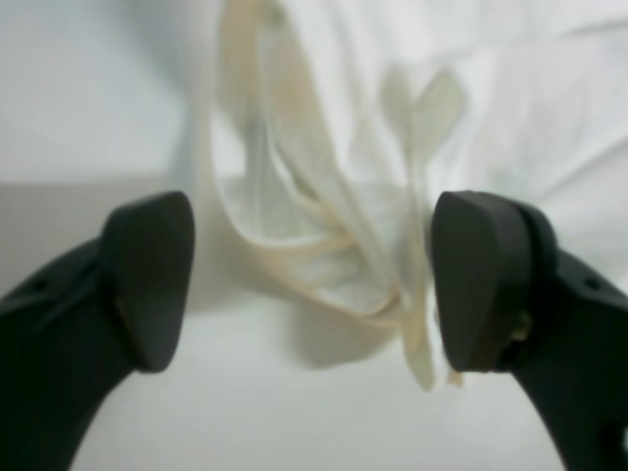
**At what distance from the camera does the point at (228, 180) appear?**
11.6 cm.

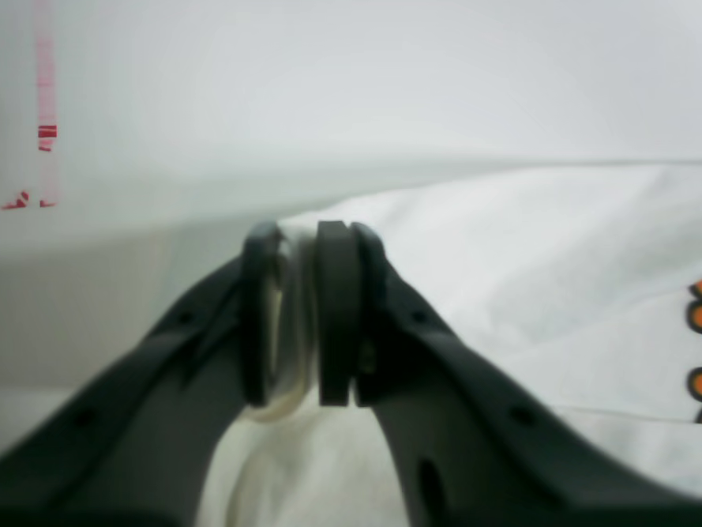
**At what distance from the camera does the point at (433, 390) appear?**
7.3 cm.

